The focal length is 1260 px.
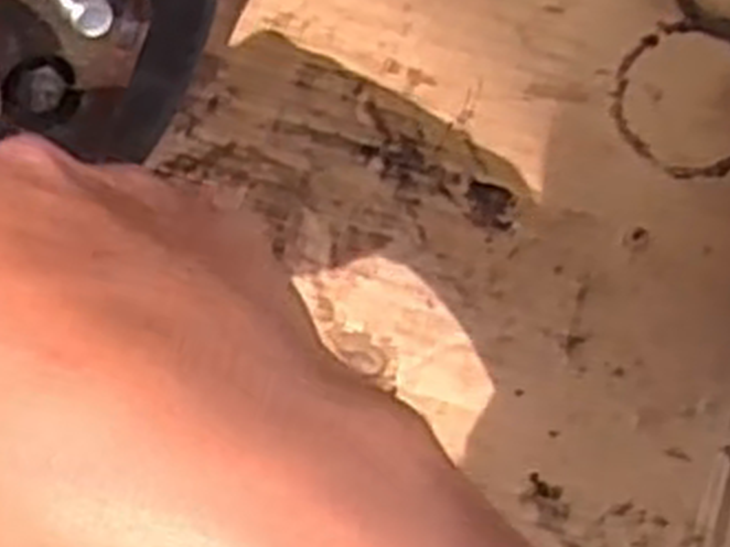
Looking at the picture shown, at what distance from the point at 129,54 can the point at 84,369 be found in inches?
5.92

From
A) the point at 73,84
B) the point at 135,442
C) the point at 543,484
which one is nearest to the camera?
the point at 135,442

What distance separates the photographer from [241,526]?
0.728 feet

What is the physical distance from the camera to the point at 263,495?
22.3cm

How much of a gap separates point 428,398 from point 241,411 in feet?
0.75

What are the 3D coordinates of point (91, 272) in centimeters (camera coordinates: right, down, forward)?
(-5.3, 0.0, 25.0)

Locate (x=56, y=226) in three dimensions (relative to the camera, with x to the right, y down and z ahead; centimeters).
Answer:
(-6.1, -1.0, 25.8)

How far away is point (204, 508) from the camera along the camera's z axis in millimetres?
223

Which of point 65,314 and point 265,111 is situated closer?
point 65,314

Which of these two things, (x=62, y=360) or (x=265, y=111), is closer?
(x=62, y=360)

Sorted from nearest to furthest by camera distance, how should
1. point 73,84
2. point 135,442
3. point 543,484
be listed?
point 135,442 → point 73,84 → point 543,484

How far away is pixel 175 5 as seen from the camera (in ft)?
1.37

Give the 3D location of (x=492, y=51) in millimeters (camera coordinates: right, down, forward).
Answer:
(47, -81, 458)

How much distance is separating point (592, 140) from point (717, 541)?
6.01 inches

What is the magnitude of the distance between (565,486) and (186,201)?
22.4 centimetres

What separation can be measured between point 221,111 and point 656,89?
159 millimetres

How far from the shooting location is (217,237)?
27.4 cm

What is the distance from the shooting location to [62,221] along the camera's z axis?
10.20 inches

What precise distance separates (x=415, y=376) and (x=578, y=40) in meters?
0.14

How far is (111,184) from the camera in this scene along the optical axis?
0.907ft

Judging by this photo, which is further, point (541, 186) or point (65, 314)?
point (541, 186)

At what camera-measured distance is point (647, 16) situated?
0.46m

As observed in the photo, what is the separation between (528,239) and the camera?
1.495 feet
